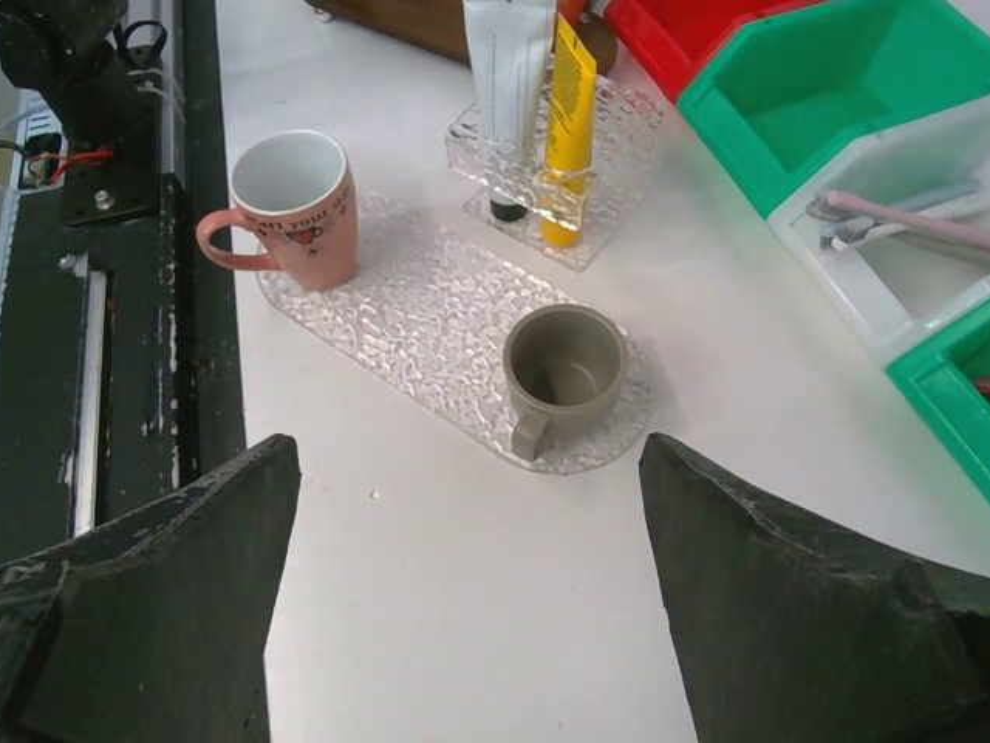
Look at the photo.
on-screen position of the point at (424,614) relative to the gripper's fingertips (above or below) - below
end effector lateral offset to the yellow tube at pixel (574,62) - right by 5.2 cm
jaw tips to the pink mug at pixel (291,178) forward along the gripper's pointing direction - 26.8 cm
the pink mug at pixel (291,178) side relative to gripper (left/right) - left
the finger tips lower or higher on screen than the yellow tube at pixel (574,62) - lower
